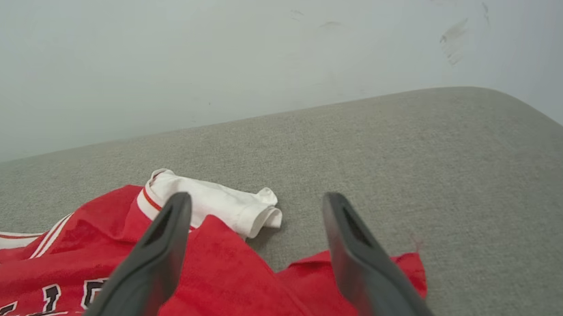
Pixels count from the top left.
Now determine: pixel [3, 127] or pixel [340, 129], which is farther from the camera?
Answer: pixel [3, 127]
For this photo, is pixel [362, 289] or pixel [56, 68] closer to the camera?
Answer: pixel [362, 289]
What's the camera depth reading for pixel [103, 148]? Use centimetres.
Answer: 44.6 centimetres
